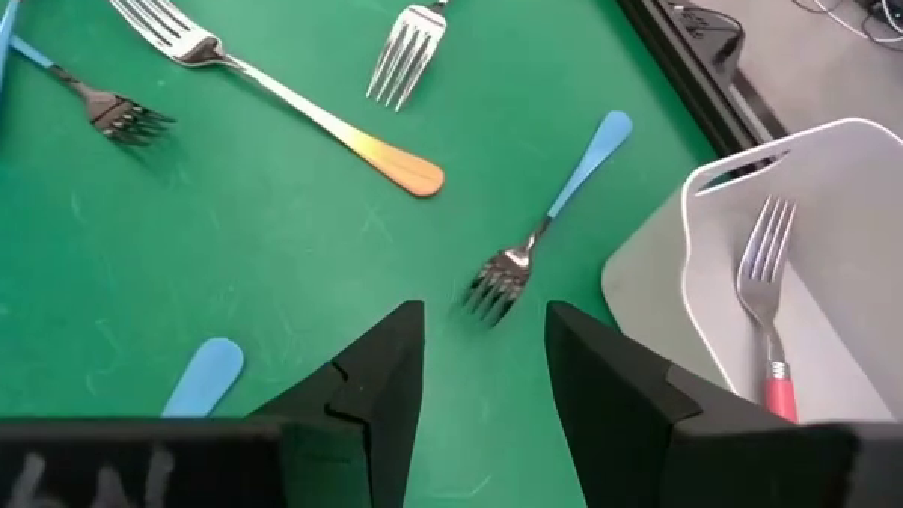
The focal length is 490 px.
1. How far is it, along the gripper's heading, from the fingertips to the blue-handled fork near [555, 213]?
~16.2 cm
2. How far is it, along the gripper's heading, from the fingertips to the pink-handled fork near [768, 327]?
~13.4 cm
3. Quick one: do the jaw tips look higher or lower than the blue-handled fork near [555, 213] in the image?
lower
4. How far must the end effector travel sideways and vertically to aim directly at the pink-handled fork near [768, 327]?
right by 16.8 cm; down by 8.2 cm
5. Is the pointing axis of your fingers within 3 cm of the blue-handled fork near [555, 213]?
no
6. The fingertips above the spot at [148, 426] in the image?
yes
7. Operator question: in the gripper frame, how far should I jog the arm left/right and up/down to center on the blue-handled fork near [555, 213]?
right by 5.3 cm; down by 2.6 cm
